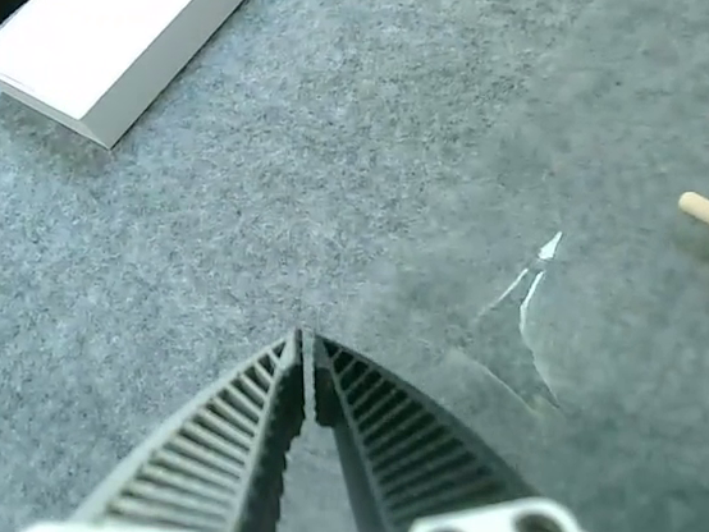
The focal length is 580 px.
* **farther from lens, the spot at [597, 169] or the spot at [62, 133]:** The spot at [62, 133].
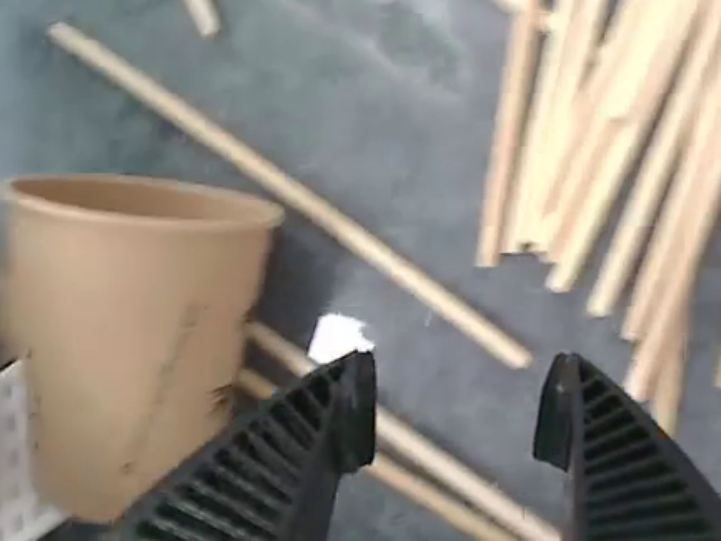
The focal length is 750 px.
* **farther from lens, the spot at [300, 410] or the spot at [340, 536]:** The spot at [340, 536].
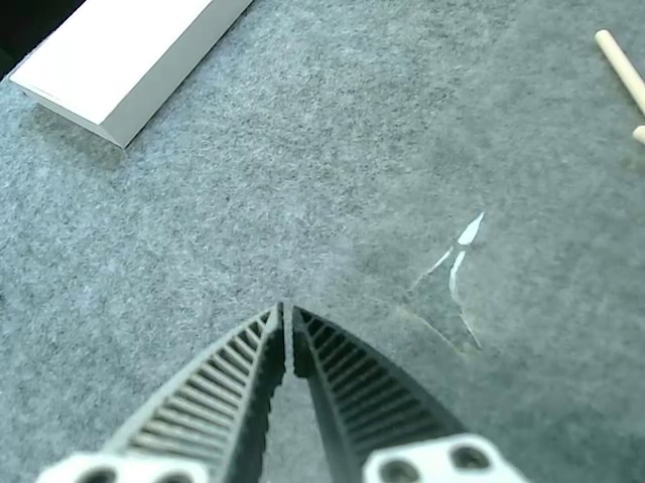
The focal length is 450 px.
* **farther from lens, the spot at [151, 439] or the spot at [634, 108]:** The spot at [634, 108].
